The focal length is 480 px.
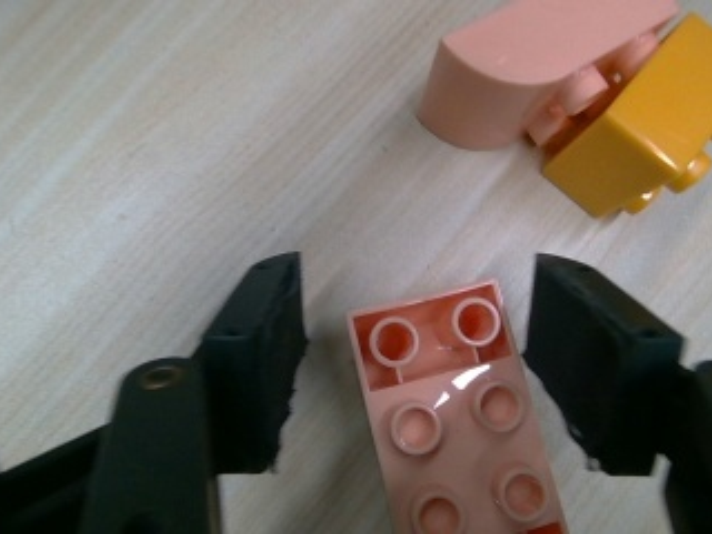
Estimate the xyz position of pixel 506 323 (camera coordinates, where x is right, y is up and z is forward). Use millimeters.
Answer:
(29, -11, 93)

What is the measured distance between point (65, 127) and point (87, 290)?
0.042 m

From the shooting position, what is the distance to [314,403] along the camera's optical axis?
11.2 centimetres

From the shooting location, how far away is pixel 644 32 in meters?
0.095

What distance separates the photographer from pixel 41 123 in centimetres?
12.2

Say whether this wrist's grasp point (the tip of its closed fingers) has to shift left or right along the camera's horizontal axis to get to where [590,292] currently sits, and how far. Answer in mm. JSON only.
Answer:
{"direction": "right", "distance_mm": 24}

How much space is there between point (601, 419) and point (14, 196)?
0.135 metres

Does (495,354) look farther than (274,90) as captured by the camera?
No

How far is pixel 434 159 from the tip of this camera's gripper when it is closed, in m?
0.037

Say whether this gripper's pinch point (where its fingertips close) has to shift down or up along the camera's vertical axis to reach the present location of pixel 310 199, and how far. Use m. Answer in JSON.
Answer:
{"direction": "up", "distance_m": 0.024}

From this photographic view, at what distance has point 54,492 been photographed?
0.202ft

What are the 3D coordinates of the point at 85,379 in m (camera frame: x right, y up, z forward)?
(-0.061, -0.026, 0.112)

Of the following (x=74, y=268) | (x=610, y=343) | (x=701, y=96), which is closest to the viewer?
(x=610, y=343)

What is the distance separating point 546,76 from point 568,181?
0.032 m

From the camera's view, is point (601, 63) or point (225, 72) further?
point (225, 72)

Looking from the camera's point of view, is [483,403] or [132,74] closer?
[483,403]

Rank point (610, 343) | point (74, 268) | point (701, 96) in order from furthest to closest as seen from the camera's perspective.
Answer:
1. point (74, 268)
2. point (701, 96)
3. point (610, 343)

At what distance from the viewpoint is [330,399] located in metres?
0.112

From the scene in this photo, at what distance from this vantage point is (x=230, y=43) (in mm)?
127

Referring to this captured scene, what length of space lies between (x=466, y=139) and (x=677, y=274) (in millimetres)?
64

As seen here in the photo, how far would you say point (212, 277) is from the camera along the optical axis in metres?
0.116

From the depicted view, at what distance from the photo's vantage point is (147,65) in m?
0.126

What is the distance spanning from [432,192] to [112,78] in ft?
0.284

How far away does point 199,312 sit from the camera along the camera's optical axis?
115 millimetres

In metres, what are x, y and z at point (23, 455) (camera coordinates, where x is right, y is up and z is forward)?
(-0.073, -0.042, 0.109)

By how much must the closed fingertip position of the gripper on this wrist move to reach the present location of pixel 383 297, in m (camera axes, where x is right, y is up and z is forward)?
(-0.007, 0.000, 0.003)

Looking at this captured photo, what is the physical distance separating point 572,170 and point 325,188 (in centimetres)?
6.0
